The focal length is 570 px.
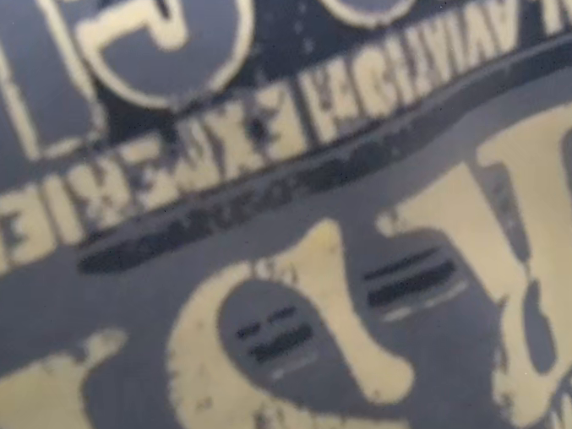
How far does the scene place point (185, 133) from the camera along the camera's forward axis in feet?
0.264

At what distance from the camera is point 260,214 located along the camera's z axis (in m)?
0.085

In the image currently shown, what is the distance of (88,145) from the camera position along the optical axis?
0.262 ft

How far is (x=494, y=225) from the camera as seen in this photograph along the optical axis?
0.288 feet

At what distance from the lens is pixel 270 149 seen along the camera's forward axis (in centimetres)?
8.2

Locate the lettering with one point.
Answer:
(346, 75)

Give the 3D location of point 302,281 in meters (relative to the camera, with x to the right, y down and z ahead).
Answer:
(0.003, 0.010, 0.087)

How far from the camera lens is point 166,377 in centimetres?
8.3

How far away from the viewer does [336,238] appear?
86 mm

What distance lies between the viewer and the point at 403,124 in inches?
3.27
